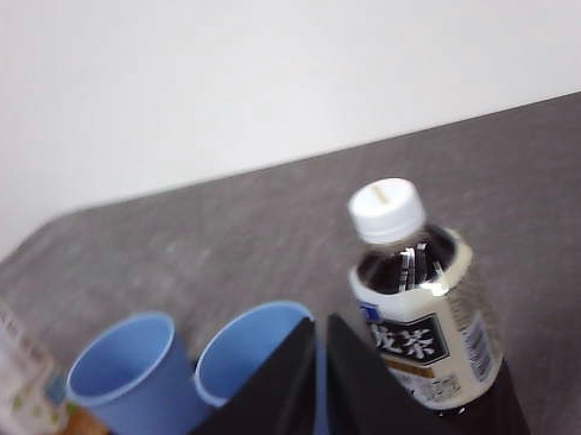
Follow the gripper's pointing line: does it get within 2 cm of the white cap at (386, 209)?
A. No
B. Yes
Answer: A
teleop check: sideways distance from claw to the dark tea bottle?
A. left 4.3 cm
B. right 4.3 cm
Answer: B
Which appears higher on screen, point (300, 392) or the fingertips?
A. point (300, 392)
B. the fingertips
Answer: B
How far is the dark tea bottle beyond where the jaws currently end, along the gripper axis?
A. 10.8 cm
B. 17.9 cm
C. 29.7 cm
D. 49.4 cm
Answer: A
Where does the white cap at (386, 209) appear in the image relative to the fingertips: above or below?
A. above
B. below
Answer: A
